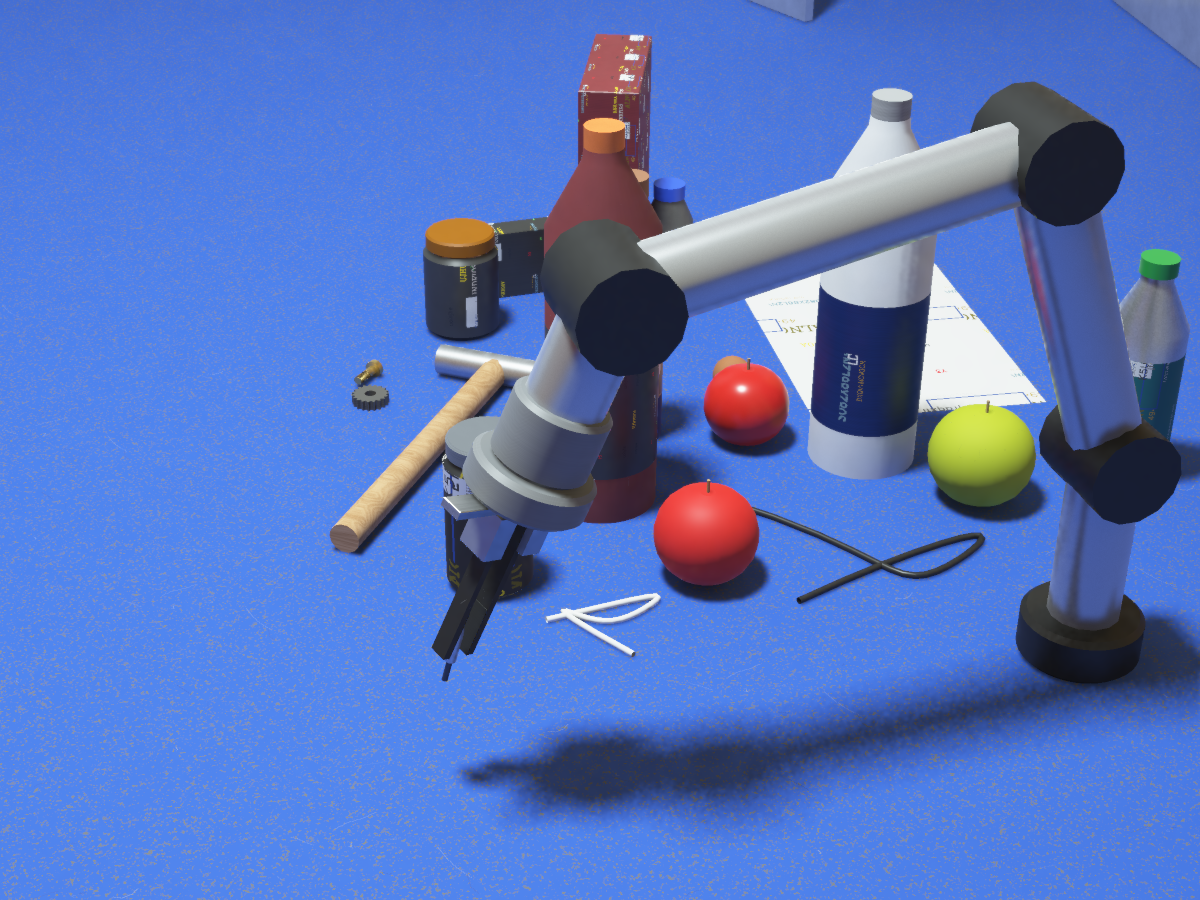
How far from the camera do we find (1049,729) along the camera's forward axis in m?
1.250

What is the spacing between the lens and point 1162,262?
4.734 feet

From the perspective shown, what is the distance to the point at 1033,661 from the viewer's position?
130.4 centimetres

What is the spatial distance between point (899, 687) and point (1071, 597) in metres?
0.132

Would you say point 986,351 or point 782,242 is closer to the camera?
point 782,242

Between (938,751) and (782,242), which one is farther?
(938,751)

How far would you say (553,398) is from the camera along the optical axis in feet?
3.478

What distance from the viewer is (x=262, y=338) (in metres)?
1.742

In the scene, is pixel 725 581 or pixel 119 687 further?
pixel 725 581

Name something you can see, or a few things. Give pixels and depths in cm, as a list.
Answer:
- hammer (430,438): 153.3 cm

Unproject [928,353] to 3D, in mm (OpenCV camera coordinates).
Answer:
(302, -89, 1726)

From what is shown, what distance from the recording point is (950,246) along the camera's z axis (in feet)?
6.358

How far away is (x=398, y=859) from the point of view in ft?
3.729

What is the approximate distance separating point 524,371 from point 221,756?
0.532 meters

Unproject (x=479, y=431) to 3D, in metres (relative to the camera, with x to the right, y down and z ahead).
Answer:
(-0.086, -0.013, 1.342)

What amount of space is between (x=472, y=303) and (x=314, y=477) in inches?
10.75

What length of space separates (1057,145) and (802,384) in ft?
2.013

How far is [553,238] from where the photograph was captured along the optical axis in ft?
4.490
